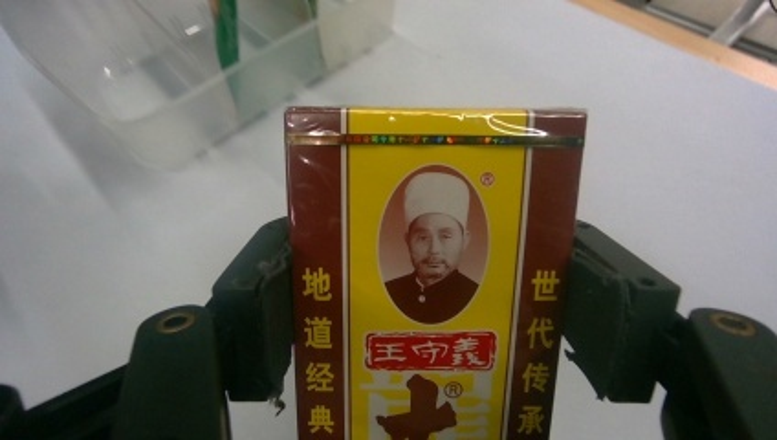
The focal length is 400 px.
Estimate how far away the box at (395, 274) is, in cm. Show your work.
Real size ≈ 5.7 cm
Endpoints: (294, 274), (565, 274)
Size in the image = 565 − 294 = 271 px
Depth = focal length × real size ÷ size in the image = 400 × 5.7 ÷ 271 = 8.4 cm
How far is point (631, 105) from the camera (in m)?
0.273
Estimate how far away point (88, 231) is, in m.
0.240
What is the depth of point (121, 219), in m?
0.244
